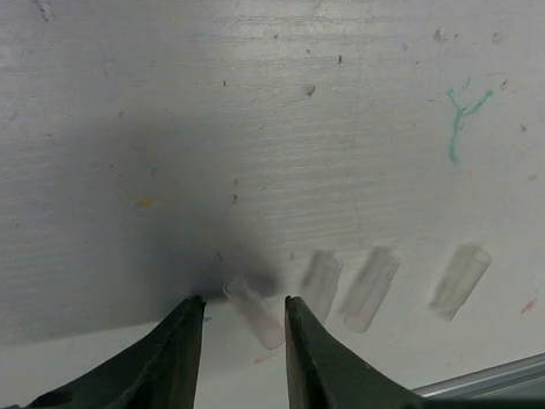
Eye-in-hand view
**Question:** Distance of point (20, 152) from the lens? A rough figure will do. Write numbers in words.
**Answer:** Eleven centimetres

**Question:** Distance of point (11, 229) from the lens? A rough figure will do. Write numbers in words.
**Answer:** Twelve centimetres

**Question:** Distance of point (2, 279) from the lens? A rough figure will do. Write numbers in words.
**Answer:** Twelve centimetres

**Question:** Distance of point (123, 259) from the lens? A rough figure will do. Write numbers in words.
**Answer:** Thirteen centimetres

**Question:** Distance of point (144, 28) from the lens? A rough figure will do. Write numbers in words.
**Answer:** Ten centimetres

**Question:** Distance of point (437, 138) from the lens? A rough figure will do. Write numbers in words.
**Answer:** Fourteen centimetres

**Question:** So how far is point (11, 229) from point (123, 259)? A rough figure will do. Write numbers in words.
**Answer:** Three centimetres

